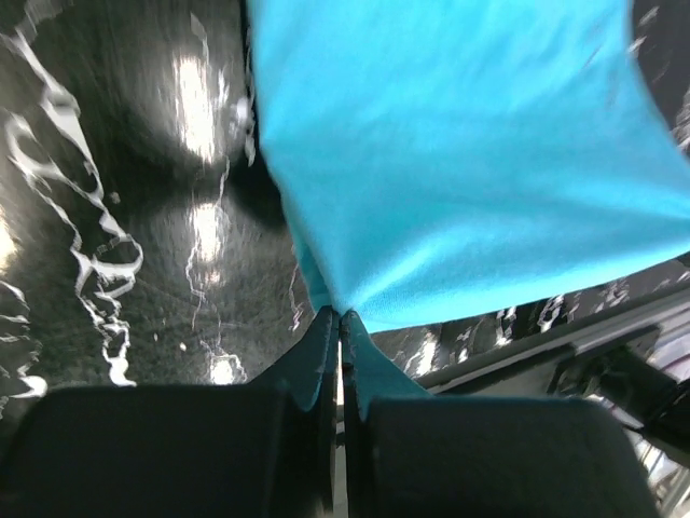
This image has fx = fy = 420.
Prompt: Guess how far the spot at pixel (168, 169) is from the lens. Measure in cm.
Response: Approximately 17.6 cm.

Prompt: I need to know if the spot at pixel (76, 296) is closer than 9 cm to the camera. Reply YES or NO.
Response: NO.

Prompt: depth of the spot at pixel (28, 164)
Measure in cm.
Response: Approximately 15.1 cm.

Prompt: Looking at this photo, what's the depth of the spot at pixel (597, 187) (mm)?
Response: Approximately 217 mm.

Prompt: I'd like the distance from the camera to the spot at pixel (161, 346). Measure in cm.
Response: Approximately 20.8 cm.

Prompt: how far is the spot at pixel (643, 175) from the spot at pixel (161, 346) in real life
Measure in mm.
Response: Approximately 265 mm.

